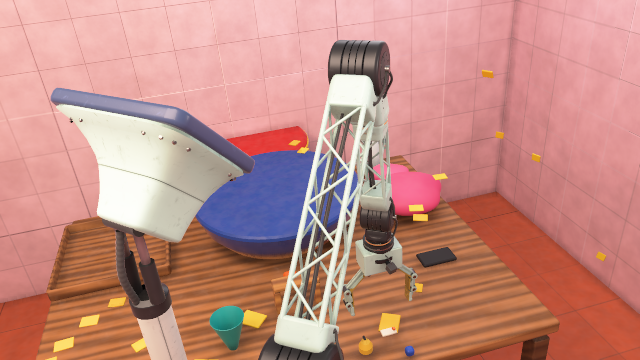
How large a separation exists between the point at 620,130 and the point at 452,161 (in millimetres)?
1141

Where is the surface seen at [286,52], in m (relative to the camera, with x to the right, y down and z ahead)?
(-0.184, -0.699, 2.835)

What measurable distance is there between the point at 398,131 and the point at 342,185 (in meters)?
1.171

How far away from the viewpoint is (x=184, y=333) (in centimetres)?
178.0

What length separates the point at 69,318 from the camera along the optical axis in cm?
189.1

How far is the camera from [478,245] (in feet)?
6.794

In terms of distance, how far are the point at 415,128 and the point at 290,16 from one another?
3.530 feet

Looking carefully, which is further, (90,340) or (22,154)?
(22,154)

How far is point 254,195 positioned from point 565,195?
6.117 ft

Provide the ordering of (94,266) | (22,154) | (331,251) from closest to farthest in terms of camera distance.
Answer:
1. (331,251)
2. (94,266)
3. (22,154)

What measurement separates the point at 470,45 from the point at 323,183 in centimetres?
233.4

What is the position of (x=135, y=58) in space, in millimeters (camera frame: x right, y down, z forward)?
(-942, -620, 2641)

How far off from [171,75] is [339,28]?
943mm

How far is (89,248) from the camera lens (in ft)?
7.392

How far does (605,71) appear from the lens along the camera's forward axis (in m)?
2.505

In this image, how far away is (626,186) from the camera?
2.521m

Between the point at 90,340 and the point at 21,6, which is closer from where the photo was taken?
the point at 90,340

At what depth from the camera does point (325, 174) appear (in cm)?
112.6

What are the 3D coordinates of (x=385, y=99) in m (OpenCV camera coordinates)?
(0.154, -0.190, 1.218)

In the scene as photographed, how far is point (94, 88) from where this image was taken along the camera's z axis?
8.711 ft

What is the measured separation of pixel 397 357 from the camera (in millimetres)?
1618

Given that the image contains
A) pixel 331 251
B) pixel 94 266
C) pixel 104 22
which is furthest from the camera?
pixel 104 22

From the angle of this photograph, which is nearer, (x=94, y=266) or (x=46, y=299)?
(x=94, y=266)
